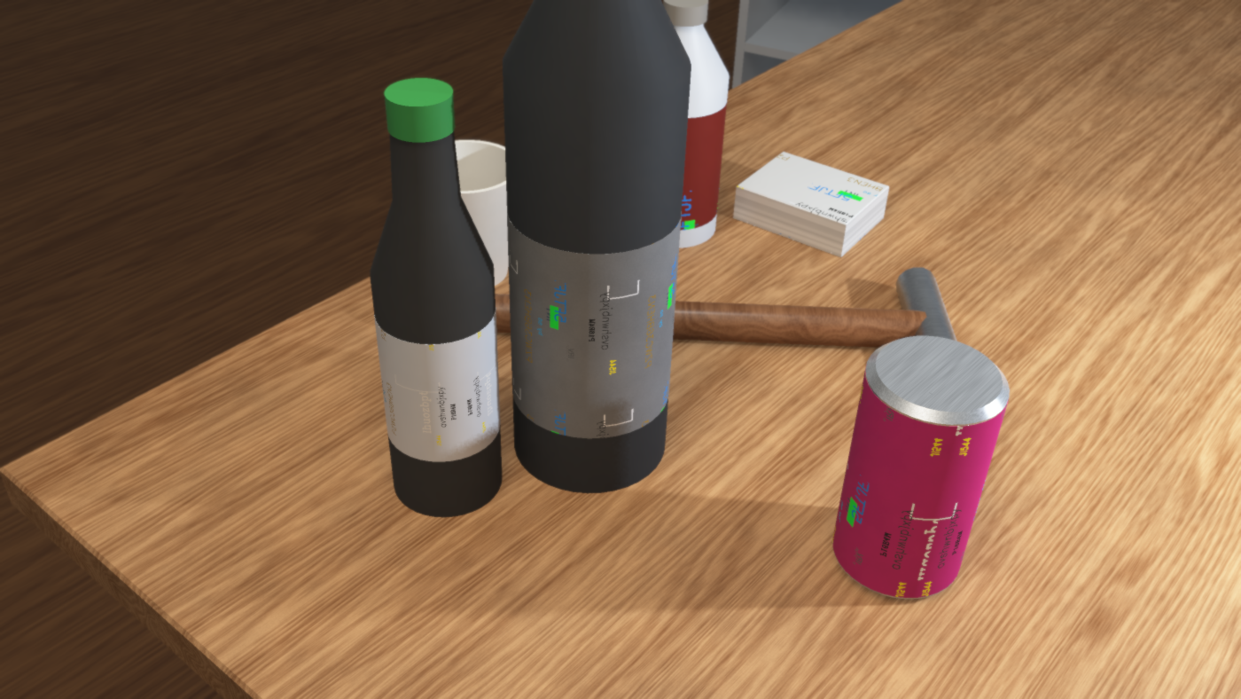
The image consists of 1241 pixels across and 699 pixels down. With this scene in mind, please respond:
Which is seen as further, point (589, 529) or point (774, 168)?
point (774, 168)

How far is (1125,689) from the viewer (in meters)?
0.56

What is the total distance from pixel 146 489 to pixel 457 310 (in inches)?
8.74

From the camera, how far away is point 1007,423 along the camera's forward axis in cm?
71.3

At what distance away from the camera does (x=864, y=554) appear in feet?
1.93

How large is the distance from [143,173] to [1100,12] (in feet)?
5.67

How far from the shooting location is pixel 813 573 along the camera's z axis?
0.61m

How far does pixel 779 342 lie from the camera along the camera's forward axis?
0.77 metres

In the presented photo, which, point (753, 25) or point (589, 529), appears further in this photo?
point (753, 25)

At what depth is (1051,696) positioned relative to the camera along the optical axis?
0.55 meters

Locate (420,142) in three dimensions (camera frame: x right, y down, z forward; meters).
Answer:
(-0.088, -0.091, 0.520)

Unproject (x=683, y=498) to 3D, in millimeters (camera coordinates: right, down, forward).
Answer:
(35, 82, 653)

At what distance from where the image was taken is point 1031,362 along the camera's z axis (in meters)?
0.76

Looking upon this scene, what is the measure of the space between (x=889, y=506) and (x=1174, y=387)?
29.4 cm

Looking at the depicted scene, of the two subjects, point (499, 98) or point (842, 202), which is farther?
point (499, 98)

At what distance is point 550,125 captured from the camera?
0.53m

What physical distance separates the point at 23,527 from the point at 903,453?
132.0 cm
